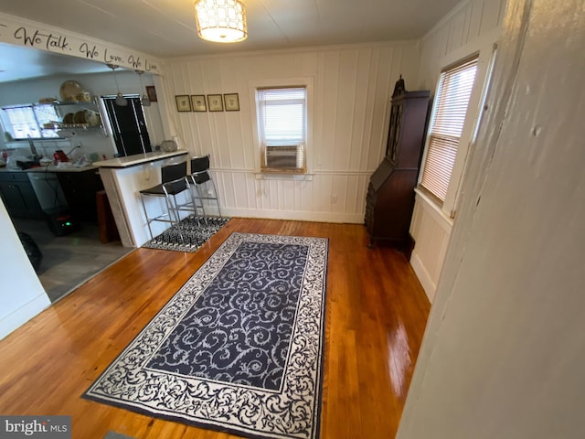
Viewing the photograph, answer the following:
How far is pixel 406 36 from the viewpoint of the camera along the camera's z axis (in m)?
2.53

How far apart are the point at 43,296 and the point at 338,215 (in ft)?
10.6

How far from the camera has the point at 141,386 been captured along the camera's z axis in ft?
4.61

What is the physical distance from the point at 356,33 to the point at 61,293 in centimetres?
379

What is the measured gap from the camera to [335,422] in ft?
4.04

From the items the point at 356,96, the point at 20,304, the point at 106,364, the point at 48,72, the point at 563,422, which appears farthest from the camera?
the point at 48,72

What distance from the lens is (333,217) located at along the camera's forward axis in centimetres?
356

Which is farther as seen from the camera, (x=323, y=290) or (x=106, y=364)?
(x=323, y=290)

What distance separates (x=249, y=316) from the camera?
1.90 m

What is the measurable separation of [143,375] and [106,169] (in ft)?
7.25

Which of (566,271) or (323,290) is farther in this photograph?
(323,290)

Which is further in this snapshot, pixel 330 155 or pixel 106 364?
pixel 330 155

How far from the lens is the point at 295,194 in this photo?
3561 mm

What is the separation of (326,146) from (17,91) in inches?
216

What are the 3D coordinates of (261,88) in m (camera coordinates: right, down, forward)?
(-0.40, -1.73, 3.14)

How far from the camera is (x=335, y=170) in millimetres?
3328

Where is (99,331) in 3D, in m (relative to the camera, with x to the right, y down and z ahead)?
(-1.44, 0.84, 1.78)

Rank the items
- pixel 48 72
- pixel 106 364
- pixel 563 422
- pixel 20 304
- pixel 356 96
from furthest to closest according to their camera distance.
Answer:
pixel 48 72 → pixel 356 96 → pixel 20 304 → pixel 106 364 → pixel 563 422

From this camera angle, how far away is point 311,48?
2.86m

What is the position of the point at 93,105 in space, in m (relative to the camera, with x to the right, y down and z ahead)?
(-3.27, -1.87, 3.91)

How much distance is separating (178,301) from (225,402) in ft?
3.32

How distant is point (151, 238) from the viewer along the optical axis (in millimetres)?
3109

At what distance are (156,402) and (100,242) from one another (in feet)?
8.25
